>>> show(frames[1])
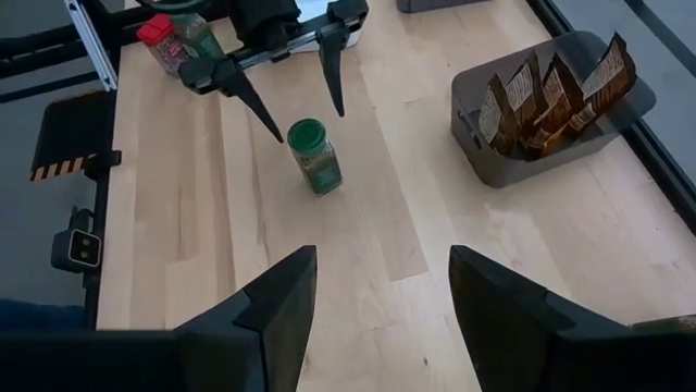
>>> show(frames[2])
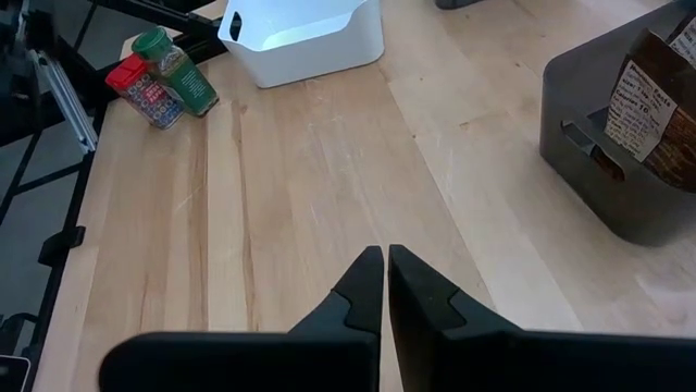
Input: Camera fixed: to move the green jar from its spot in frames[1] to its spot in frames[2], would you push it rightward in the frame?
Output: No
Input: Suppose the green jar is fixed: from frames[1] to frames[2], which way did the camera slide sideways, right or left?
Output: Right
